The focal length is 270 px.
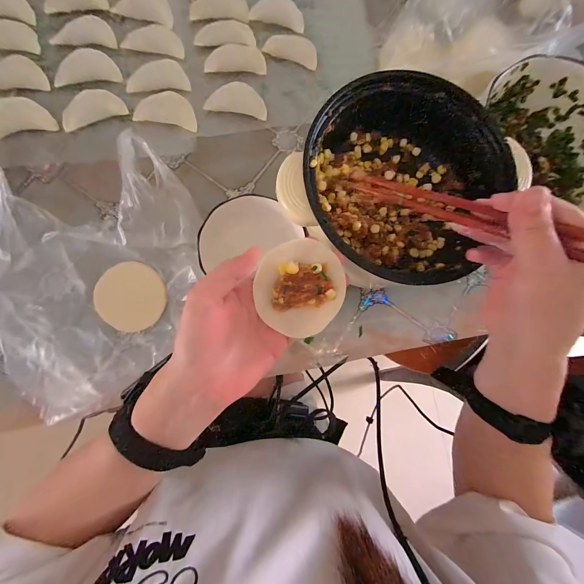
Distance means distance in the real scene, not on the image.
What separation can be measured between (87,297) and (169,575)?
0.909ft

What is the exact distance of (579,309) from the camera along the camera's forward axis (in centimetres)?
18.7

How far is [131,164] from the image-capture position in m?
0.27

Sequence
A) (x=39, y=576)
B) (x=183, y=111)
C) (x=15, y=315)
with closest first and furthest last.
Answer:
(x=39, y=576)
(x=15, y=315)
(x=183, y=111)

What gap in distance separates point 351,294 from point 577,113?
37.2 centimetres

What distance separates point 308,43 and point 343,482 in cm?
54.8

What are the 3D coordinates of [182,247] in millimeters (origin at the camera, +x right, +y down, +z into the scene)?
(-127, -52, 312)

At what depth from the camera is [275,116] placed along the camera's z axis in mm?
360

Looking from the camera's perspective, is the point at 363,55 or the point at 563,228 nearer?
the point at 563,228

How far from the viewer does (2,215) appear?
27.6 centimetres

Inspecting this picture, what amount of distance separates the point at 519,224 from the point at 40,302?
458 millimetres

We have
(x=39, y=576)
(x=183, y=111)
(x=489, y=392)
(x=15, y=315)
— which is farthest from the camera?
(x=183, y=111)

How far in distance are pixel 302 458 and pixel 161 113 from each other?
0.46 meters

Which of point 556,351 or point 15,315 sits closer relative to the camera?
point 556,351

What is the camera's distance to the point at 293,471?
28.8 cm

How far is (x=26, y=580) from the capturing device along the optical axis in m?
0.17

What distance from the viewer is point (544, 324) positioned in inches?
7.68

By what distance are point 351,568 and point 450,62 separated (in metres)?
0.50

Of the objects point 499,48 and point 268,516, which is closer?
point 268,516

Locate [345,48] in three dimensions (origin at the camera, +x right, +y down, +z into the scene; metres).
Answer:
(0.074, -0.336, 0.373)

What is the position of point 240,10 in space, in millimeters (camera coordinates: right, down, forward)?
(-71, -385, 370)

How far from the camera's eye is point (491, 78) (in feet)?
1.01

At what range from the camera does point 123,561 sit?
16.9cm
